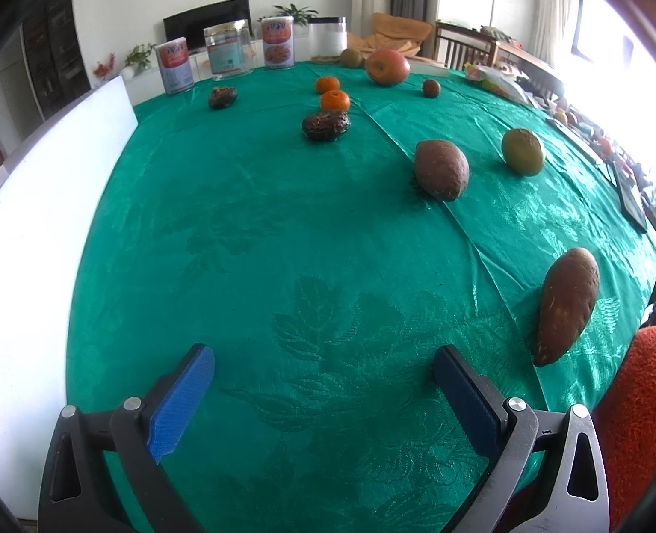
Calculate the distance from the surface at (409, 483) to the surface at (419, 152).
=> around 185 millimetres
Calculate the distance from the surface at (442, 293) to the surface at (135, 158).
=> around 329 millimetres
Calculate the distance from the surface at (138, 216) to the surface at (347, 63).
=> around 473 millimetres
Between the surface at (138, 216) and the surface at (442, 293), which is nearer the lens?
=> the surface at (442, 293)
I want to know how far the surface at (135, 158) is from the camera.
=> around 226 millimetres
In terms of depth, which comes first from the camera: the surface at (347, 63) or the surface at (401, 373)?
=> the surface at (401, 373)
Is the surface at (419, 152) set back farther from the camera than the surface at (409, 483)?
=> yes
